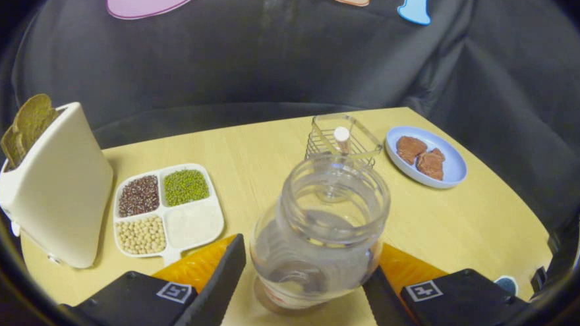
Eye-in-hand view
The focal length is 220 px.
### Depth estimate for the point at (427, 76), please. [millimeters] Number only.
685

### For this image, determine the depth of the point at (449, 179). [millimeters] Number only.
343

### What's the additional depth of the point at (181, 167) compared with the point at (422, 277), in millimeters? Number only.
210

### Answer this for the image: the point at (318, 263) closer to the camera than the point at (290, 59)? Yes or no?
Yes

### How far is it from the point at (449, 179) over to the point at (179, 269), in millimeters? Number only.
452

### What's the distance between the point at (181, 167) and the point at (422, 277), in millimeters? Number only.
311

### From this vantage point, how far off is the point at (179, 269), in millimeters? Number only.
93

